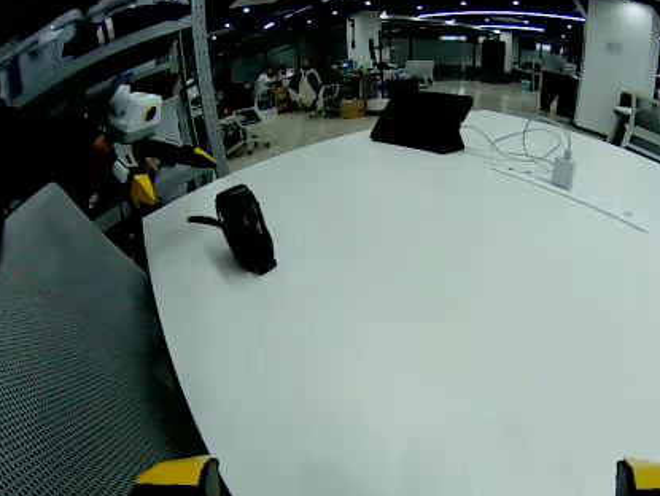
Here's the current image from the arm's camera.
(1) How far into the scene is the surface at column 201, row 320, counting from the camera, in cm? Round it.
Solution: 33 cm
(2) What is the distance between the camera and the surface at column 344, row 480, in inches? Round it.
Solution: 7 in
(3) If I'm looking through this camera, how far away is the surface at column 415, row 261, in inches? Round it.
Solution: 14 in
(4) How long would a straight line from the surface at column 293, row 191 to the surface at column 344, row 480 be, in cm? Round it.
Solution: 48 cm
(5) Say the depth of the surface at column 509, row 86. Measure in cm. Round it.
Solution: 506 cm
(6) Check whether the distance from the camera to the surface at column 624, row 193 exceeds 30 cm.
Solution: Yes
